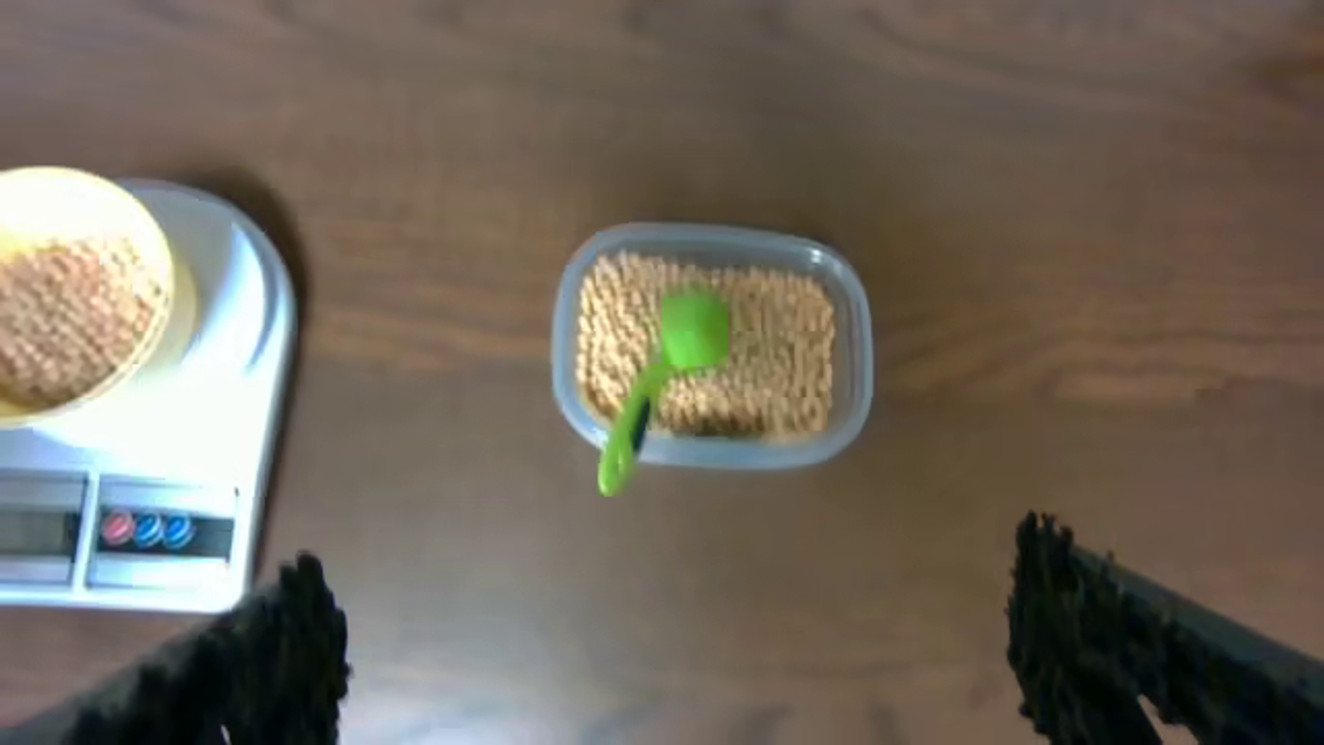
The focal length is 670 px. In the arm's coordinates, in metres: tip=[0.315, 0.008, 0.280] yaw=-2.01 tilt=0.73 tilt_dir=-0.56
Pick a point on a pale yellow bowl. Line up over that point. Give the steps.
Pale yellow bowl: pixel (63, 205)
Spot straight below the gripper: (601, 583)
Offset right in the image ≈ -0.267 m
Offset up in the image ≈ 0.173 m
Image right, in the arm's axes = (cos(yaw), sin(yaw)) = (cos(-2.01), sin(-2.01)) = (-0.425, -0.905)
Image up, in the arm's axes = (-sin(yaw), cos(yaw)) = (0.905, -0.425)
Move = offset right × image right + offset up × image up = -0.267 × (-0.425, -0.905) + 0.173 × (0.905, -0.425) = (0.270, 0.168) m
Target = tip + move = (0.315, 0.008) + (0.270, 0.168) = (0.585, 0.176) m
Distance to move = √(0.270² + 0.168²) = 0.318 m
Lined up to begin with (within 0.02 m)? 0.318 ≥ 0.02, so no
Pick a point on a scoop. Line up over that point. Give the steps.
Scoop: pixel (696, 313)
Spot straight below the gripper: (601, 583)
Offset right in the image ≈ 0.044 m
Offset up in the image ≈ 0.137 m
Image right, in the arm's axes = (cos(yaw), sin(yaw)) = (cos(-2.01), sin(-2.01)) = (-0.425, -0.905)
Image up, in the arm's axes = (-sin(yaw), cos(yaw)) = (0.905, -0.425)
Move = offset right × image right + offset up × image up = 0.044 × (-0.425, -0.905) + 0.137 × (0.905, -0.425) = (0.105, -0.098) m
Target = tip + move = (0.315, 0.008) + (0.105, -0.098) = (0.420, -0.090) m
Distance to move = √(0.105² + (-0.098)²) = 0.144 m
Lined up to begin with (within 0.02 m)? 0.144 ≥ 0.02, so no
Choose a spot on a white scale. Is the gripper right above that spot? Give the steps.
White scale: pixel (135, 477)
Spot straight below the gripper: (601, 583)
Offset right in the image ≈ -0.240 m
Offset up in the image ≈ 0.050 m
Image right, in the arm's axes = (cos(yaw), sin(yaw)) = (cos(-2.01), sin(-2.01)) = (-0.425, -0.905)
Image up, in the arm's axes = (-sin(yaw), cos(yaw)) = (0.905, -0.425)
Move = offset right × image right + offset up × image up = -0.240 × (-0.425, -0.905) + 0.050 × (0.905, -0.425) = (0.147, 0.196) m
Target = tip + move = (0.315, 0.008) + (0.147, 0.196) = (0.462, 0.204) m
Distance to move = √(0.147² + 0.196²) = 0.245 m
Lined up (within 0.02 m)? 0.245 ≥ 0.02, so no
